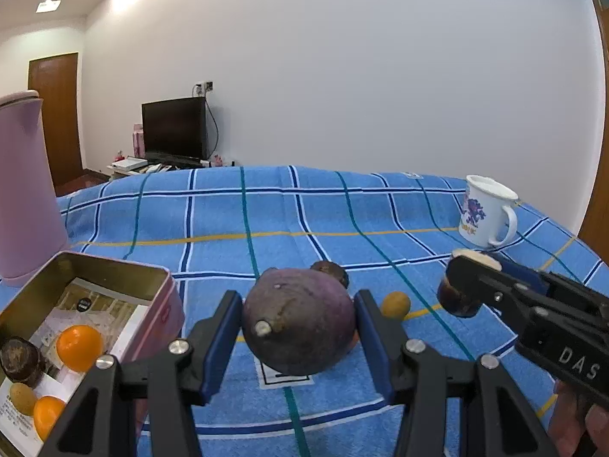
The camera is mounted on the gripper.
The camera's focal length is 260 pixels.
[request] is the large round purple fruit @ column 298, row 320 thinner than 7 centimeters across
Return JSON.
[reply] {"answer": true}
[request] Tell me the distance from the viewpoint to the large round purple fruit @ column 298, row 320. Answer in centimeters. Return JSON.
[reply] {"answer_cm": 9}
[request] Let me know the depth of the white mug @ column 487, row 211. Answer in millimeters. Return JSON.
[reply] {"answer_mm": 323}
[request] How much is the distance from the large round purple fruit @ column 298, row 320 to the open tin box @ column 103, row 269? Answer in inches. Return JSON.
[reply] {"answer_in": 8}
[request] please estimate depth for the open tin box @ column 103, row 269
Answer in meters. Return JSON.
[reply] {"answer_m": 0.19}
